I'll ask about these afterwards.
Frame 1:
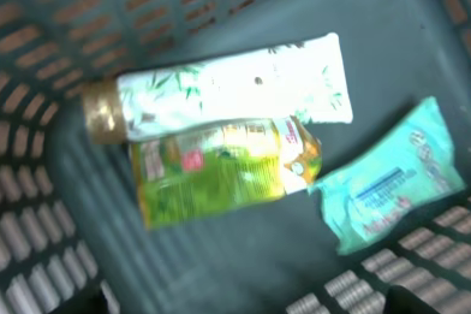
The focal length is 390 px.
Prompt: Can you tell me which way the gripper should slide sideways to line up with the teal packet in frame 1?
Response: Right.

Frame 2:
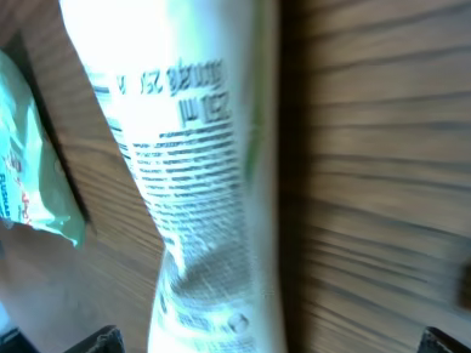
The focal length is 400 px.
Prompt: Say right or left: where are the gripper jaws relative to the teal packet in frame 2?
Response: Right.

